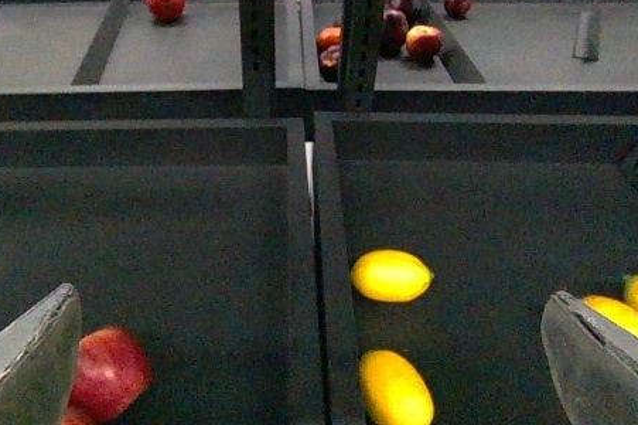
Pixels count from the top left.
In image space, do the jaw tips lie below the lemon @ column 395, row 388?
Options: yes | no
no
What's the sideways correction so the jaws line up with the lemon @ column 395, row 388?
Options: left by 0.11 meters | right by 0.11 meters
right by 0.11 meters
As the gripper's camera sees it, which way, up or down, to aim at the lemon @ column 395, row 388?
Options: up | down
down
